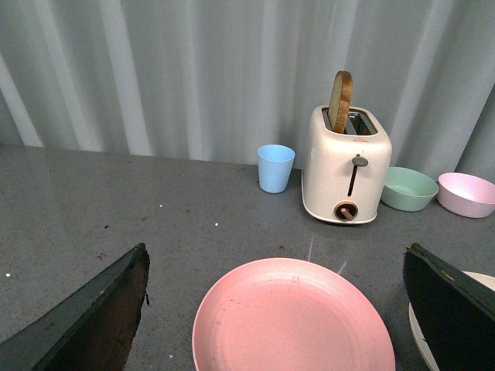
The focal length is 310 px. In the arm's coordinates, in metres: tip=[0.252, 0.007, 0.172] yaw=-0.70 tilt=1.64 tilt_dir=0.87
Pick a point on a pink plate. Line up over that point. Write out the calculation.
Pink plate: at (294, 321)
Where the gripper would land: below the image
Gap right in the image: about 0.059 m
Gap up in the image: about 0.196 m
Image right, in the arm's axes = (cos(yaw), sin(yaw)) = (cos(-0.70), sin(-0.70)) = (0.765, -0.644)
Image up, in the arm's axes = (-sin(yaw), cos(yaw)) = (0.644, 0.765)
Move = gap right * image right + gap up * image up = 0.059 * (0.765, -0.644) + 0.196 * (0.644, 0.765) = (0.171, 0.112) m
Target = tip + move = (0.252, 0.007) + (0.171, 0.112) = (0.423, 0.119) m
Distance to move = sqrt(0.171^2 + 0.112^2) = 0.204 m
Lined up before the move (within 0.02 m)? 0.204 >= 0.02, so no
